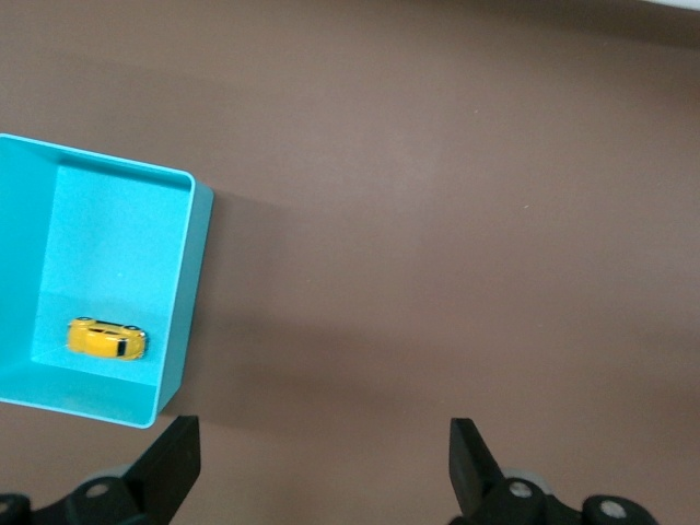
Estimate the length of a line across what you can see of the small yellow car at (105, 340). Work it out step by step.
Physical size ≈ 4.8 cm
Edges: (103, 357), (109, 323)
Size in the image = √((109 - 103)² + (357 - 323)²) = 35 px
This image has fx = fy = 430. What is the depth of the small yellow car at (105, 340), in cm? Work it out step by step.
Depth = focal length × physical size / size in the image = 430 × 4.8 / 35 = 59.0 cm
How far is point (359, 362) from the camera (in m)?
0.618
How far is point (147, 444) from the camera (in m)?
0.632
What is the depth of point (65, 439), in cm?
63.3
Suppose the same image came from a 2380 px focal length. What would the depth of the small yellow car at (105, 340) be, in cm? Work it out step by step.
Depth = focal length × physical size / size in the image = 2380 × 4.8 / 35 = 326.4 cm
